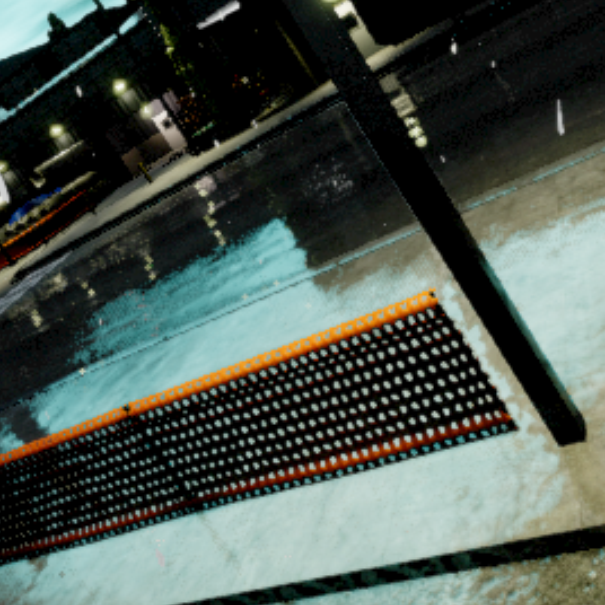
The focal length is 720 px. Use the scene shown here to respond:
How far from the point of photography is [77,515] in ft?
23.8

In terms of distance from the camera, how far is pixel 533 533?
4.45 metres

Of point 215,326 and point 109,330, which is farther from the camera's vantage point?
point 109,330

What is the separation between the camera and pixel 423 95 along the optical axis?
1730 cm

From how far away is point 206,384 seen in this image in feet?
19.2

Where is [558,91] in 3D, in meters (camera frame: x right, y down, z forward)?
(4.17, -3.51, 11.64)

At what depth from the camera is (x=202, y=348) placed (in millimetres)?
10123

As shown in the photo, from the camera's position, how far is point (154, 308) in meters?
14.6

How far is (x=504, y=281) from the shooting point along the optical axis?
6.95 meters

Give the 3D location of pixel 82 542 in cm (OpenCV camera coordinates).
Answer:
(-212, 219, 733)

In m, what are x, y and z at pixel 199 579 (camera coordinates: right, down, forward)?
(-0.80, 1.98, 5.88)

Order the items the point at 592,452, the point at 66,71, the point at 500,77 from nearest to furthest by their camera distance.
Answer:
the point at 592,452 → the point at 500,77 → the point at 66,71

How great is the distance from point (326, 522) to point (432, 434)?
99 cm

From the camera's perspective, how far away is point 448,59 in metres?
19.5

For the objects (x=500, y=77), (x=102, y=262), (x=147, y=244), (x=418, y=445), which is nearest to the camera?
(x=418, y=445)

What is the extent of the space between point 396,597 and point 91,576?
3.15 meters

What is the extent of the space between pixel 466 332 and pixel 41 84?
47662mm

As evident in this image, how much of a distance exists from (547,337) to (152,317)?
9552 millimetres

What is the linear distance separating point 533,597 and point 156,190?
27.6 meters

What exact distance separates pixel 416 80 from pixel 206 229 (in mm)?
7203

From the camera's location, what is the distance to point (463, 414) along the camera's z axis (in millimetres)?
5321

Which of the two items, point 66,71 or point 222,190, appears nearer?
point 222,190

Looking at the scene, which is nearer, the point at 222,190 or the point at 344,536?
the point at 344,536
